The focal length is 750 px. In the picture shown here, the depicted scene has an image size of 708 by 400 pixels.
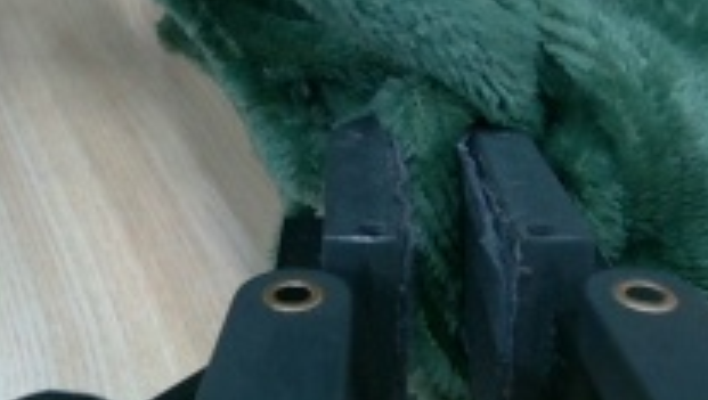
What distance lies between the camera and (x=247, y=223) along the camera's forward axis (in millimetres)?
171

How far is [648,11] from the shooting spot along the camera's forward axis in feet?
0.33

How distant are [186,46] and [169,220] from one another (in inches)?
2.02

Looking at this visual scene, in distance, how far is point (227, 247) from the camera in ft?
0.55

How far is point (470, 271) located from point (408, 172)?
0.01 meters

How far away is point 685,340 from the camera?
6.2 centimetres

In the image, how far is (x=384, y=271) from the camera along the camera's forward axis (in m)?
0.07

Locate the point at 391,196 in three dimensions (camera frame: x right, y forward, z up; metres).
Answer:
(0.004, 0.082, 0.000)

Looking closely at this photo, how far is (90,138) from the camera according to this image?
0.631 feet

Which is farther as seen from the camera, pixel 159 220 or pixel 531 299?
pixel 159 220

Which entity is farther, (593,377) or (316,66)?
(316,66)

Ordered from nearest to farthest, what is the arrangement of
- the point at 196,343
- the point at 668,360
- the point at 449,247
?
the point at 668,360 < the point at 449,247 < the point at 196,343

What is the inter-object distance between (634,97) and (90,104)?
5.79 inches

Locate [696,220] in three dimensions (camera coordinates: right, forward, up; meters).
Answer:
(0.044, 0.096, -0.003)

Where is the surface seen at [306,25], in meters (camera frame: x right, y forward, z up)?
(-0.007, 0.108, 0.026)

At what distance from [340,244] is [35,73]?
0.17m

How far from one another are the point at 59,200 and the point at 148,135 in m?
0.03

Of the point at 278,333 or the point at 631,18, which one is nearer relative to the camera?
the point at 278,333

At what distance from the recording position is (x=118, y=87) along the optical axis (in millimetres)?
200

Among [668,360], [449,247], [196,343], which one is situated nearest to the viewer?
[668,360]

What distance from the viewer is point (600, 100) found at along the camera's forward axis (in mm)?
90

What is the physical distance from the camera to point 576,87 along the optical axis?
89 millimetres

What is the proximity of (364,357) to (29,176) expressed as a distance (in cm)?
14.2
